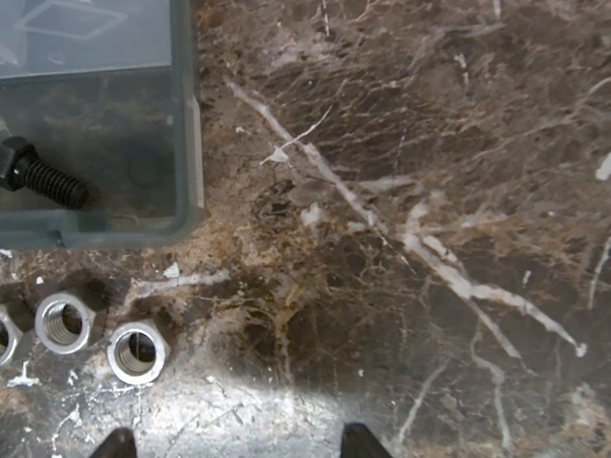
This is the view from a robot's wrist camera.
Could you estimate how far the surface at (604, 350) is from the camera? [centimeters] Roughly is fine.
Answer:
16 cm
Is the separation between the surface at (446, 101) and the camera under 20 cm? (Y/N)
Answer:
Y
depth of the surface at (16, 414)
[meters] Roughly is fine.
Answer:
0.13 m
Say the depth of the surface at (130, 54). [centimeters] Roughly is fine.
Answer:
12 cm
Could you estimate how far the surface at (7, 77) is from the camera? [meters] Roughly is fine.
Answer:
0.12 m
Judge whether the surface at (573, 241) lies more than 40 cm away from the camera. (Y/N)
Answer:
N
